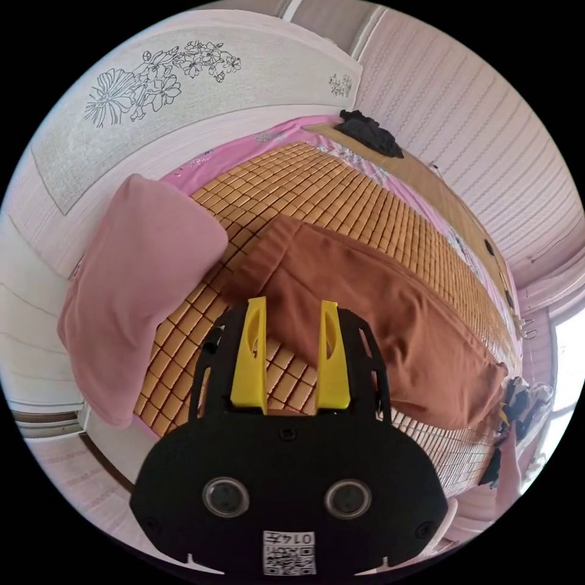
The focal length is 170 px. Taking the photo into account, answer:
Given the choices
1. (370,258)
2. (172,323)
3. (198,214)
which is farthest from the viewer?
(370,258)

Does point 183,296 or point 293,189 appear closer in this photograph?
point 183,296

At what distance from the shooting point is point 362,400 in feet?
0.198

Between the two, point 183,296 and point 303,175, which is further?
point 303,175

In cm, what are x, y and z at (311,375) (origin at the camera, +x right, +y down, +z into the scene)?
(2.8, 12.1, 25.6)

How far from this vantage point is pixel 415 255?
1.394 feet

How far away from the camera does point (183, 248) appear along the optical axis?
6.79 inches

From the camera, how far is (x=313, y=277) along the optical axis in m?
0.299

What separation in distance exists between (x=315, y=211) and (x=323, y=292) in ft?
0.736

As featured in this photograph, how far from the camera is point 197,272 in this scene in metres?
0.209

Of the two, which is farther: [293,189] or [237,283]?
[293,189]

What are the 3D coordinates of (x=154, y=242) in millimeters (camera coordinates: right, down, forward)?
(-155, -62, 146)

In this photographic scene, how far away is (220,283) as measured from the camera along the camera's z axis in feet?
0.914

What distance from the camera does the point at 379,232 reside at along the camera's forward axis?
1.358ft

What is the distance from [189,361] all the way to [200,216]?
0.689 ft

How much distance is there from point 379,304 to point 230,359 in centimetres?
31.1

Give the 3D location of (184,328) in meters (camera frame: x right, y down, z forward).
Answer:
(-0.176, 0.048, 0.241)

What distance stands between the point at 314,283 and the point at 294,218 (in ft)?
0.547

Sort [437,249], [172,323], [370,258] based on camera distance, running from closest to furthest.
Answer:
[172,323] < [370,258] < [437,249]

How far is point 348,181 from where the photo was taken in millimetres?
481

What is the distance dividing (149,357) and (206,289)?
0.487 feet

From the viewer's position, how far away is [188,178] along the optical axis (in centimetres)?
34.6

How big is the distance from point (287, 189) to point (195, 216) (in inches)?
11.96
